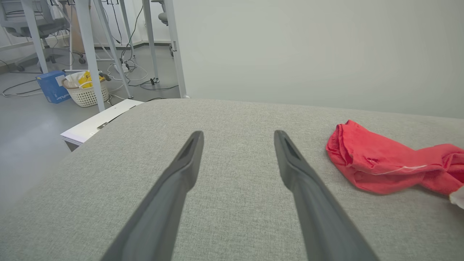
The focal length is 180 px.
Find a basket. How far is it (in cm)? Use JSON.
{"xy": [82, 95], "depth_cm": 118.7}
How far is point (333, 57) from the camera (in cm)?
55.7
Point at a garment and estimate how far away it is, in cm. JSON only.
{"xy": [381, 165], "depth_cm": 20.6}
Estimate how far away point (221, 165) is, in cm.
25.6
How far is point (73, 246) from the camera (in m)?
0.17
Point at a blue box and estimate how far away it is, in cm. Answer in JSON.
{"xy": [49, 80], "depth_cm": 118.7}
